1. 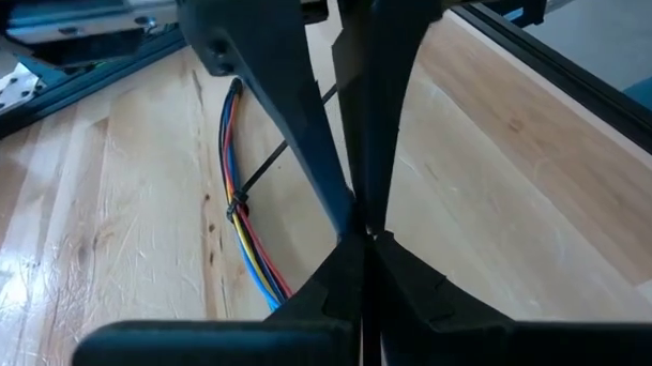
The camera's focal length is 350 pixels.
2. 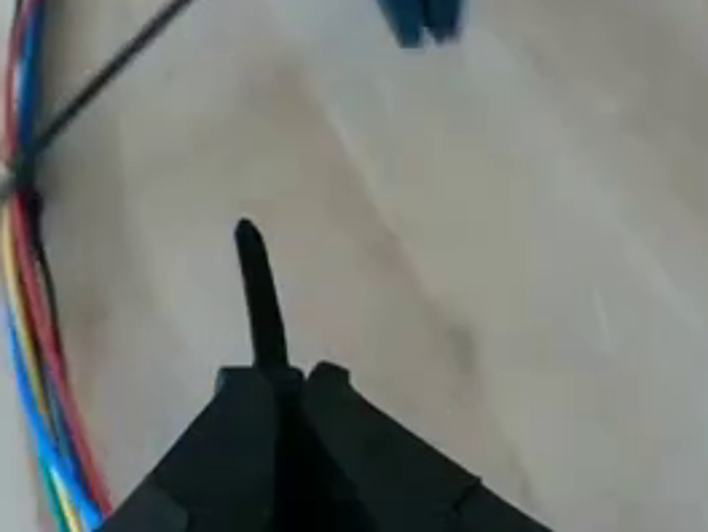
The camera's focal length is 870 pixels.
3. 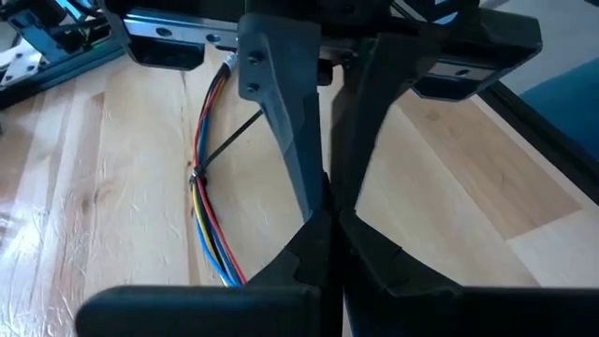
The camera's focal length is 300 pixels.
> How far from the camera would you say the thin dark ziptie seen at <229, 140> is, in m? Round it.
0.26 metres.
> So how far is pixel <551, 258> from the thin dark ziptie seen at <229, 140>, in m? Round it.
0.23 metres.
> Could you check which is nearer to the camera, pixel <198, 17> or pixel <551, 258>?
Pixel <198, 17>.
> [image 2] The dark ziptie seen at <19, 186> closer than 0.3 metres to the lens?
Yes.
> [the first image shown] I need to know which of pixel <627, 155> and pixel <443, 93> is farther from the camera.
Pixel <443, 93>.
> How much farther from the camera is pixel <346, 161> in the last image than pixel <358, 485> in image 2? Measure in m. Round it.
0.04 metres.
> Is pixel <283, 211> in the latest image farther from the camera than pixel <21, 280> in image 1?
No.
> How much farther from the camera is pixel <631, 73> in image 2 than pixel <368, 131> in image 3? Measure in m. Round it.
0.09 metres.
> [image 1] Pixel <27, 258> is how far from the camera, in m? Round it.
0.26 metres.
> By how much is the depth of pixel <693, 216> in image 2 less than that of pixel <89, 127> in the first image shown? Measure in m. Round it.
0.15 metres.
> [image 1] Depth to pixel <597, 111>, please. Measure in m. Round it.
0.18 metres.
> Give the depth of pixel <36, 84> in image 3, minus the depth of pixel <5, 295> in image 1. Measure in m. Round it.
0.14 metres.
